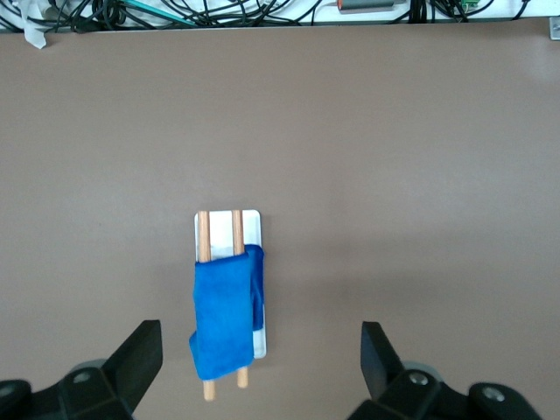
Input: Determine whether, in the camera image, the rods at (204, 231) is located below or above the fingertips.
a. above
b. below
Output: a
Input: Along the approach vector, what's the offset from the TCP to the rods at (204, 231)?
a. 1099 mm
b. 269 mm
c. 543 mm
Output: b
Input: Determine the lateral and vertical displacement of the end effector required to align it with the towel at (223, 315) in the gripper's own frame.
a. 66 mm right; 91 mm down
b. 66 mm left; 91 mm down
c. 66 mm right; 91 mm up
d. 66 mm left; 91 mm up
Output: b
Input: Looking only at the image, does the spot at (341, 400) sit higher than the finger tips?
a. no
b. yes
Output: a
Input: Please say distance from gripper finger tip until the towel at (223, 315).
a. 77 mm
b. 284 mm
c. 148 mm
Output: b
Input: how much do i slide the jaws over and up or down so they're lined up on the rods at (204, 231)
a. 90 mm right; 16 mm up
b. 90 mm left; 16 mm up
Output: b
